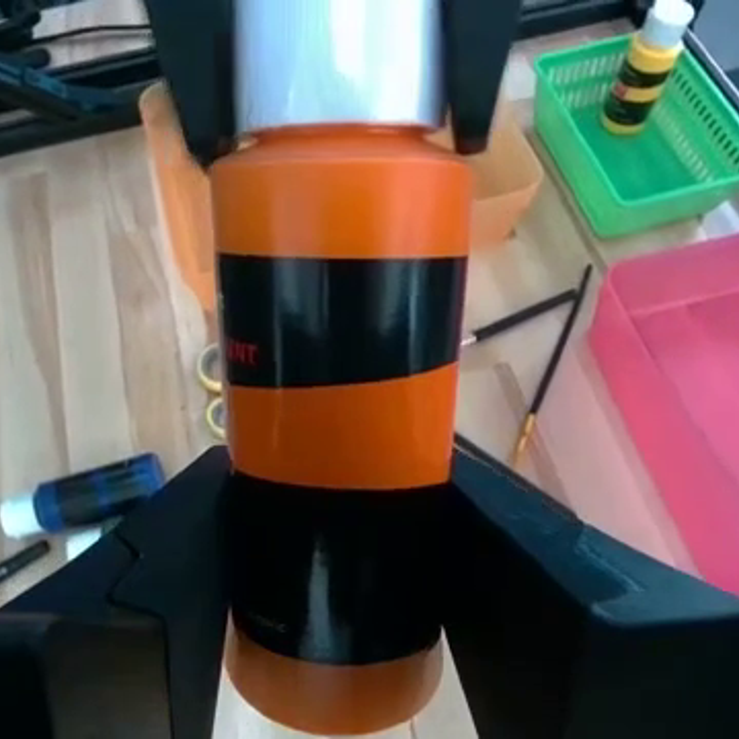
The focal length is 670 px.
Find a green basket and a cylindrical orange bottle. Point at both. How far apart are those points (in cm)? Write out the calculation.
Green basket: at (651, 177), depth ≈ 51.3 cm
Cylindrical orange bottle: at (341, 198), depth ≈ 7.4 cm
Offset in the image plane ≈ 30.9 cm
Depth offset = 51.3 − 7.4 = 43.9 cm
Straight-line distance = √(offset in the image plane² + depth offset²) = √(30.9² + 43.9²) = 53.7 cm
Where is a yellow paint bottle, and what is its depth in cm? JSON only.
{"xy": [655, 50], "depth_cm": 46.7}
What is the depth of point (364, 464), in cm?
8.2
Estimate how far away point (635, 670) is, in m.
0.053
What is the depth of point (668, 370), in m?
0.446
